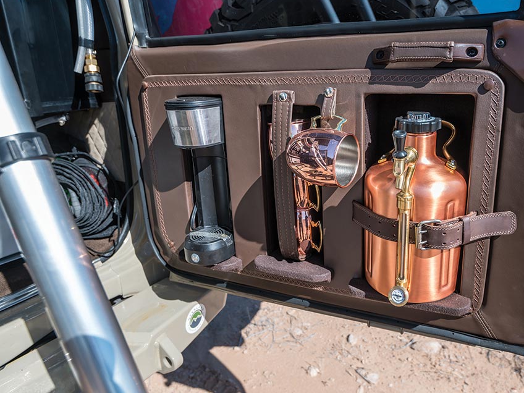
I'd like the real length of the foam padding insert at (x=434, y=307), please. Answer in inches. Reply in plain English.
In the real world, the longest dimension of the foam padding insert at (x=434, y=307) is about 7.3 inches.

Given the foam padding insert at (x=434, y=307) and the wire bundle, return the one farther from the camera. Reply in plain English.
Of the foam padding insert at (x=434, y=307) and the wire bundle, the one with the larger depth is the wire bundle.

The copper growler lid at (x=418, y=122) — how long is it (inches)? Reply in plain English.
In real life, the copper growler lid at (x=418, y=122) is about 2.6 inches long.

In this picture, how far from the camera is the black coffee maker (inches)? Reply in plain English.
Measured from the camera, the black coffee maker is 37.9 inches away.

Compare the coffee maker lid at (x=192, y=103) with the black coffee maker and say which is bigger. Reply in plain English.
Of the coffee maker lid at (x=192, y=103) and the black coffee maker, the one you would call bigger is the black coffee maker.

